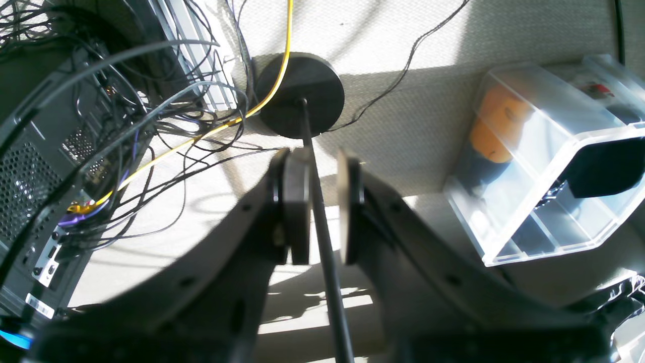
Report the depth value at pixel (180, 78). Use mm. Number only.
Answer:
558
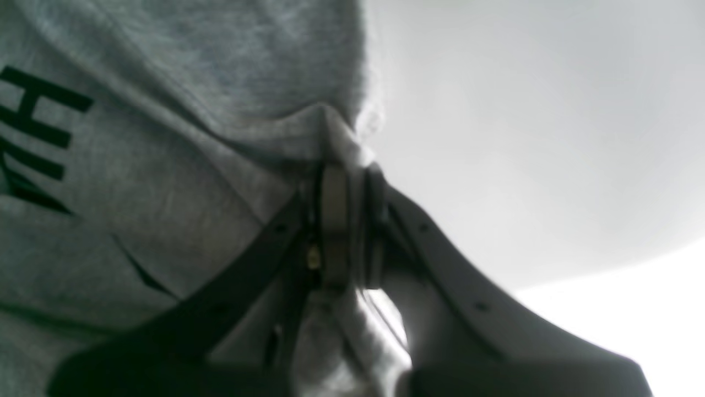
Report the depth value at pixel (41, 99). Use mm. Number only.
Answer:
114
